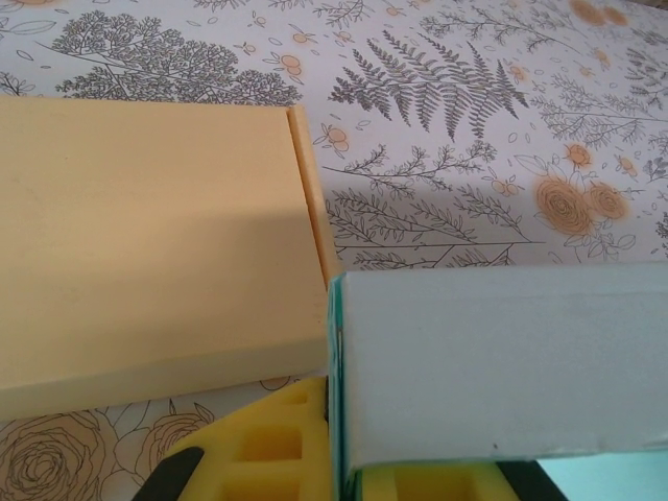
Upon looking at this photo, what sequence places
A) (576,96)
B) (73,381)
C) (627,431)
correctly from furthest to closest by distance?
1. (576,96)
2. (73,381)
3. (627,431)

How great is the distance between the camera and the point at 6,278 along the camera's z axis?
11.5 centimetres

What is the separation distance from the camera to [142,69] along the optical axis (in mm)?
214

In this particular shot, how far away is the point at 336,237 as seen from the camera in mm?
202

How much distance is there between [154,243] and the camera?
13.2cm

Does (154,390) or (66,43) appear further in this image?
(66,43)

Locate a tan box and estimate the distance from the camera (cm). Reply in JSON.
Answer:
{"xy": [146, 261], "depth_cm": 12.8}

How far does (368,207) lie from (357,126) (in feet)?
0.183

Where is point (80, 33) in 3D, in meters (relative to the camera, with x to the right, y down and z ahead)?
(-0.136, -0.115, 0.213)

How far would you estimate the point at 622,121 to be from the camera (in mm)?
327

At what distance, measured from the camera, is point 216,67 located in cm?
22.9

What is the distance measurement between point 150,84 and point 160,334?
15.2cm

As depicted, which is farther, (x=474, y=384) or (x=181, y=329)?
(x=181, y=329)

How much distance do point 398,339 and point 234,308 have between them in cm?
7.4

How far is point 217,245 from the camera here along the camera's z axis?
0.450 ft

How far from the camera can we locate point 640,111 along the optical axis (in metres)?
0.343

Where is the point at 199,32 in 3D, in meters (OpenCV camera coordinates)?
(-0.081, -0.128, 0.237)

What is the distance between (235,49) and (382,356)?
9.07 inches
